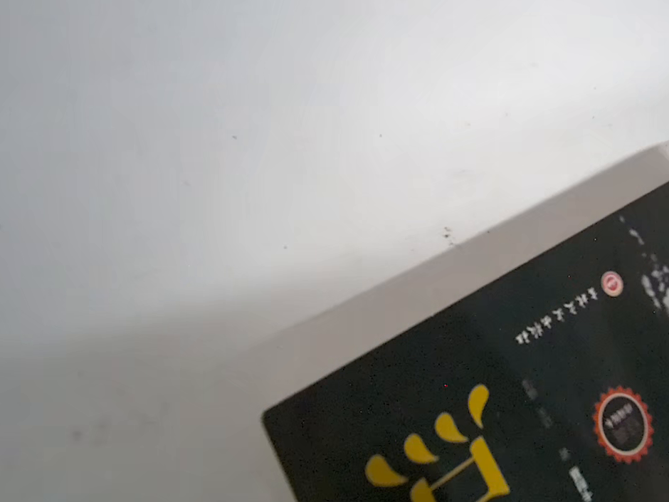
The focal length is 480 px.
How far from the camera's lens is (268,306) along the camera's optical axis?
115 millimetres

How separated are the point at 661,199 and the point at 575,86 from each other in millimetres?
45

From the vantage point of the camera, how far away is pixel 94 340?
11.2 cm

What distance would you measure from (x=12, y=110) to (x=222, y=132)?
4.3cm

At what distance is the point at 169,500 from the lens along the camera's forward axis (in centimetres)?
10.3

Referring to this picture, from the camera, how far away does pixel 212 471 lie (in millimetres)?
105

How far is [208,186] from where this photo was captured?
123 millimetres

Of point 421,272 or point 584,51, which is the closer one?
point 421,272

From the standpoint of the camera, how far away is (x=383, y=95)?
0.133 metres

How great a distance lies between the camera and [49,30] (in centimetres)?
13.5

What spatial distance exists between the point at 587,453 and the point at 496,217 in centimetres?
6.0

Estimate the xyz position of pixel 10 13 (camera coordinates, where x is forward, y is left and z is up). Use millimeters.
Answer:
(136, 72, 51)

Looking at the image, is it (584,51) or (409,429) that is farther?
(584,51)

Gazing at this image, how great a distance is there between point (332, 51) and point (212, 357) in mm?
80

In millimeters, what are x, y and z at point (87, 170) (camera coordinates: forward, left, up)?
(124, 52, 16)

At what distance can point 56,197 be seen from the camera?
12.1 cm

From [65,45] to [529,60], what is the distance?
120 mm

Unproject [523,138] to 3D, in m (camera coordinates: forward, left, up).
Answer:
(0.130, -0.055, 0.030)

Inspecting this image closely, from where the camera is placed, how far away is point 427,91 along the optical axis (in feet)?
0.439

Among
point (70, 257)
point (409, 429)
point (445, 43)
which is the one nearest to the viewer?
point (409, 429)

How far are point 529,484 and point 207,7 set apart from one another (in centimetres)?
13.5

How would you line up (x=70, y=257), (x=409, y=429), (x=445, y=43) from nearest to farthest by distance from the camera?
1. (x=409, y=429)
2. (x=70, y=257)
3. (x=445, y=43)

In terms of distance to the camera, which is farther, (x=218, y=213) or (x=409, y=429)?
(x=218, y=213)
